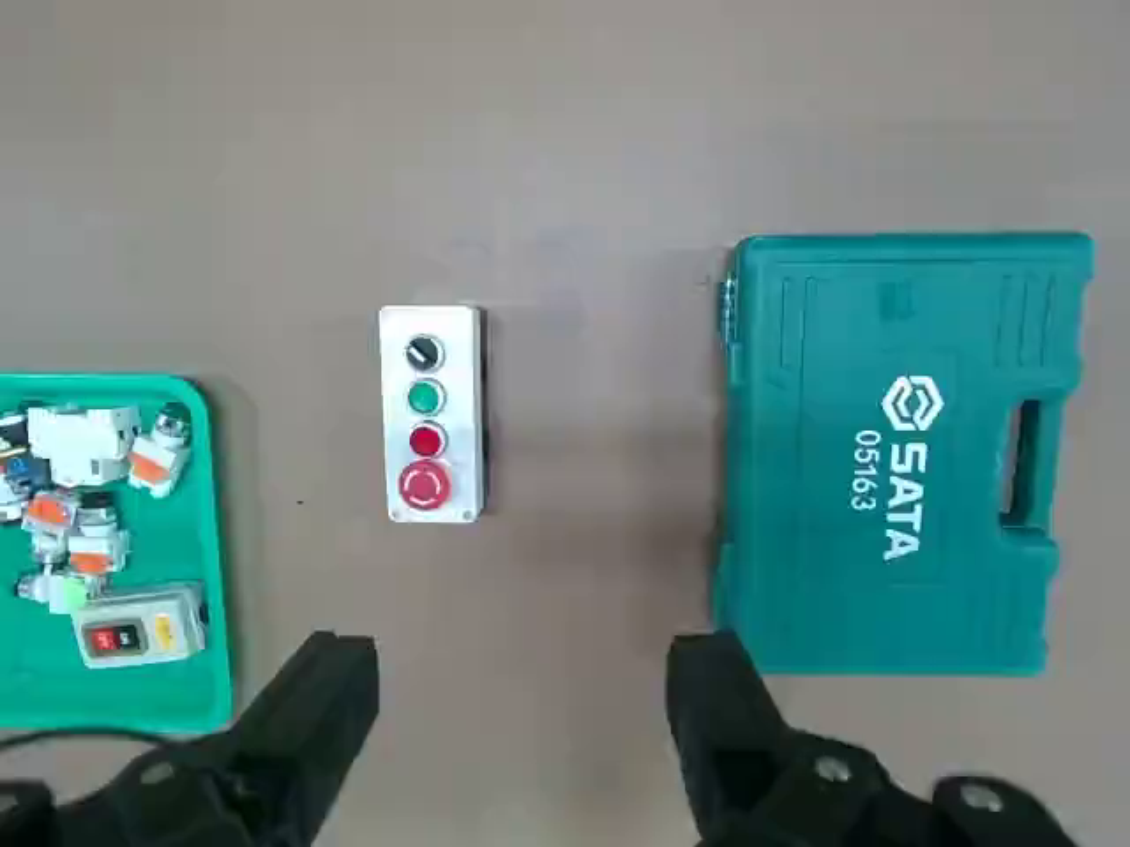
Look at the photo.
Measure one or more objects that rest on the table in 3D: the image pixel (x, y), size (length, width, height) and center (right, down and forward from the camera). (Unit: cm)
teal plastic tool case: [896, 403]; [33.6, 25.9, 7.3]; [25.4, 2.7, 54.5] cm

